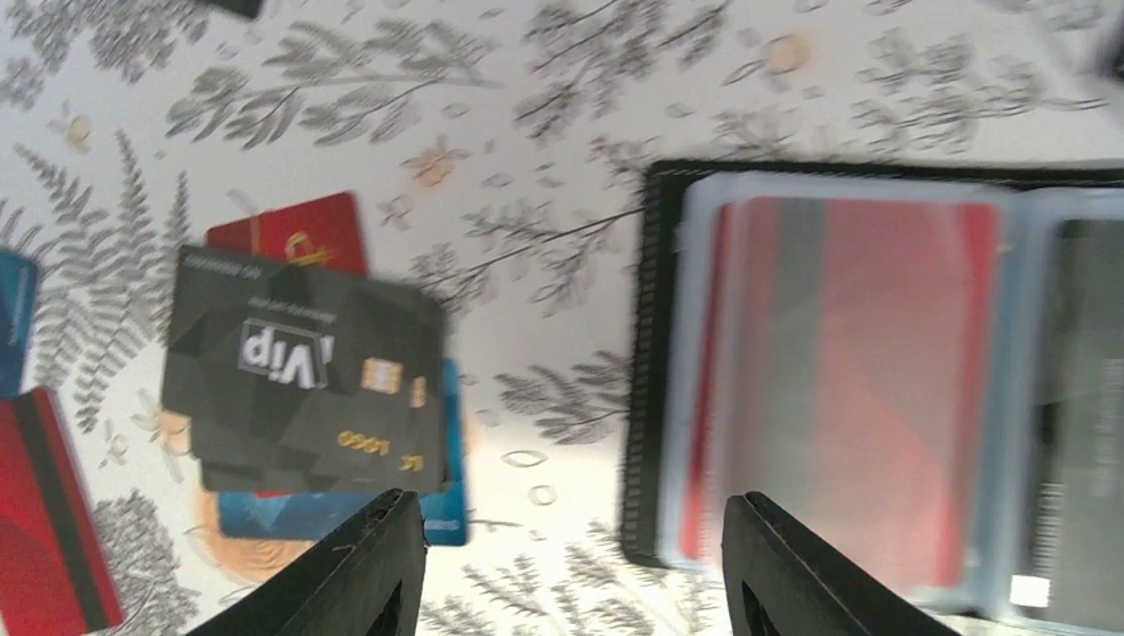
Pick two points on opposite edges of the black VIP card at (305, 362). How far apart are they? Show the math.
Physical size ≈ 6.2 cm
Endpoints: (303, 475), (307, 268)
Size in the image = √((307 - 303)² + (475 - 268)²) = 207 px
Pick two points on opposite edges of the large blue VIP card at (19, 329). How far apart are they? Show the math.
Physical size ≈ 4.8 cm
Endpoints: (19, 256), (19, 394)
Size in the image = 394 - 256 = 138 px
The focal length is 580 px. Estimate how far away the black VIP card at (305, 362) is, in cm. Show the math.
Distance = focal length × physical size / size in the image = 580 × 6.2 / 207 = 17.4 cm
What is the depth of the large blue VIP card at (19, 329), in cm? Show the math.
Distance = focal length × physical size / size in the image = 580 × 4.8 / 138 = 20.2 cm
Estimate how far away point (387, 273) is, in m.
0.165
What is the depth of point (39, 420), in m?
0.196
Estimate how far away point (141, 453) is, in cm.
18.8
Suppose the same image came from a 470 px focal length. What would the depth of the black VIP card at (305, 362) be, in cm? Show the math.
Distance = focal length × physical size / size in the image = 470 × 6.2 / 207 = 14.1 cm
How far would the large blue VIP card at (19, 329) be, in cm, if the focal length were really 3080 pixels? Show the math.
Distance = focal length × physical size / size in the image = 3080 × 4.8 / 138 = 107.1 cm
